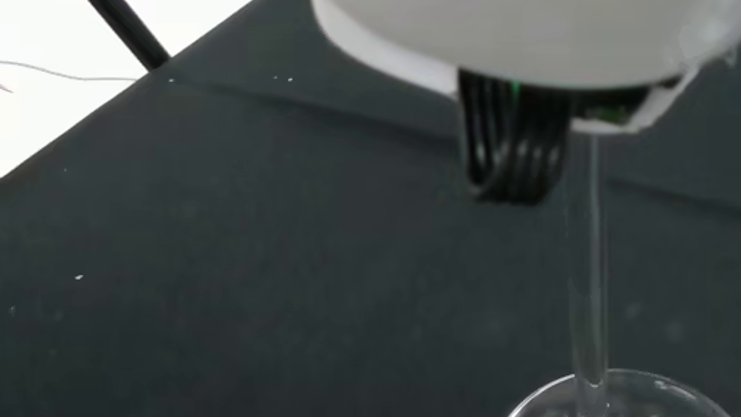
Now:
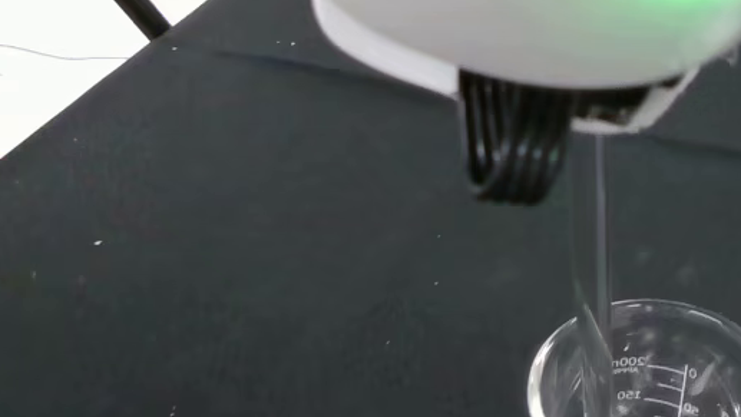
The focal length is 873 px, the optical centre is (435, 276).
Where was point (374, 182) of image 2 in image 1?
[362, 225]
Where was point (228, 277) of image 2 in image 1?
[208, 317]
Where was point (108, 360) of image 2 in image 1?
[79, 400]
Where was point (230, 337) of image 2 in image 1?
[205, 380]
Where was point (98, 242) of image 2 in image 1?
[79, 277]
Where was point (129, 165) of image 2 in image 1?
[117, 198]
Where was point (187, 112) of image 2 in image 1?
[179, 146]
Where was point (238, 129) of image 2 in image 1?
[229, 165]
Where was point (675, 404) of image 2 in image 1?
out of view
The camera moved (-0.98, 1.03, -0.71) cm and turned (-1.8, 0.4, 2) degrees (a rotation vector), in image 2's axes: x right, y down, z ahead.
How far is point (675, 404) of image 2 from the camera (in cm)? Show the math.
Match in image 1: out of view, so can't triangulate
Depth ≈ 27.4 cm
